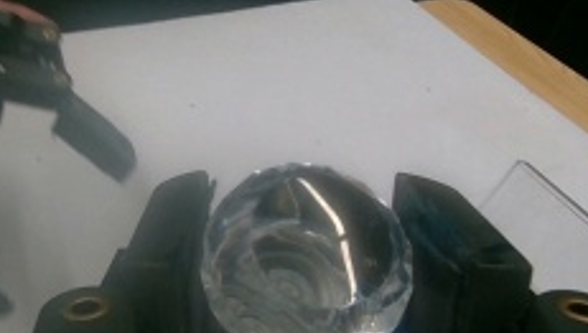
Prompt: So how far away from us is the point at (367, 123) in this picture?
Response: 410 millimeters

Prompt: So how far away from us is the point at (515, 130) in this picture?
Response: 425 millimeters

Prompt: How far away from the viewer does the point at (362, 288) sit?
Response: 84 millimeters

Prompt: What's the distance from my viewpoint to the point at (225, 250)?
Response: 86 millimeters

